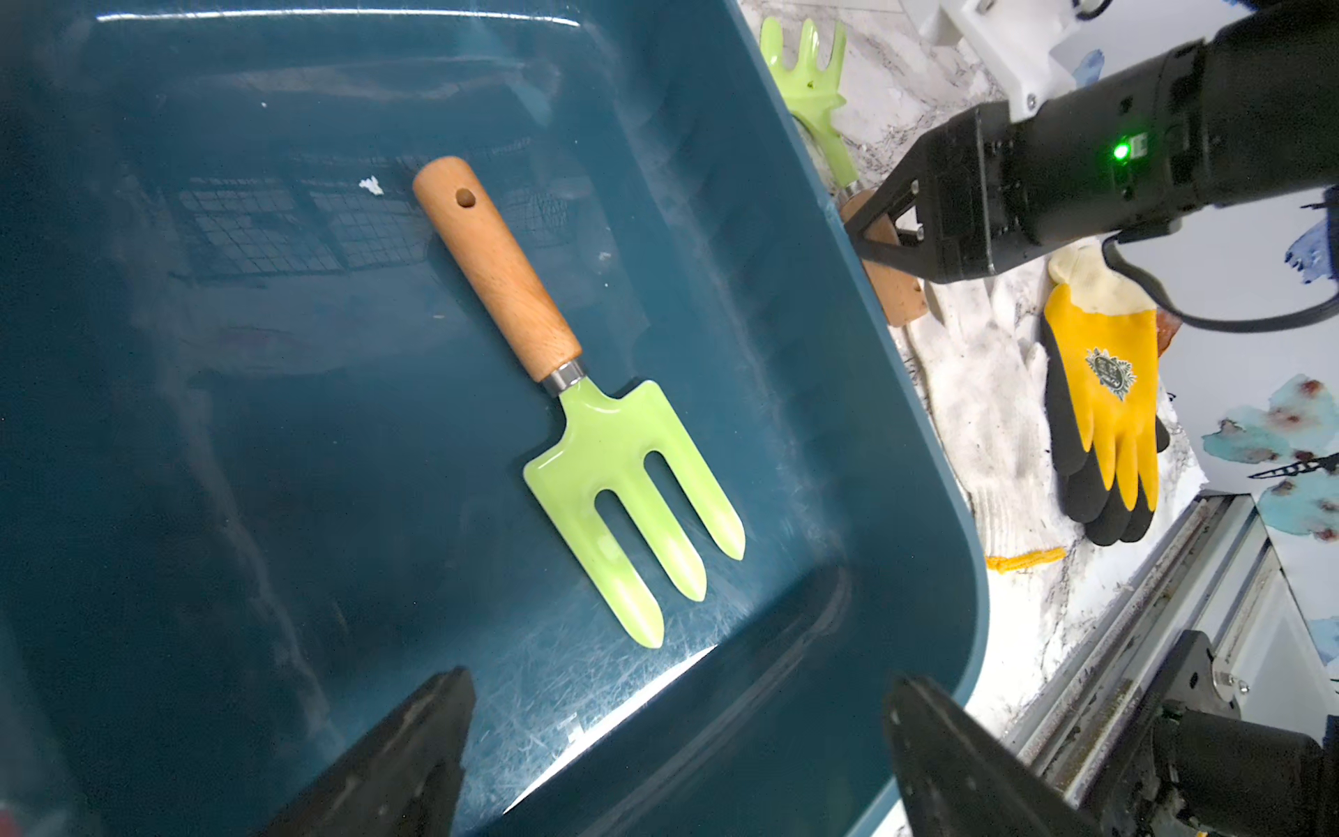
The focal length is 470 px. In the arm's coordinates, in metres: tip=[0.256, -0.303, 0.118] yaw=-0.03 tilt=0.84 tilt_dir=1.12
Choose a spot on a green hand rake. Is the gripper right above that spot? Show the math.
Green hand rake: pixel (579, 405)
Going straight down, the gripper lands at: (567, 634)
Offset right in the picture ≈ -0.003 m
Offset up in the picture ≈ 0.085 m
Picture right, in the arm's axes = (cos(yaw), sin(yaw)) = (cos(-0.03), sin(-0.03)) = (1.000, -0.030)
Picture up, in the arm's axes = (-sin(yaw), cos(yaw)) = (0.030, 1.000)
Move = offset right × picture right + offset up × picture up = -0.003 × (1.000, -0.030) + 0.085 × (0.030, 1.000) = (0.000, 0.085) m
Target = tip + move = (0.256, -0.303) + (0.000, 0.085) = (0.256, -0.218) m
Distance to move = √(0.000² + 0.085²) = 0.085 m
Lined up (within 0.02 m)? 0.085 ≥ 0.02, so no
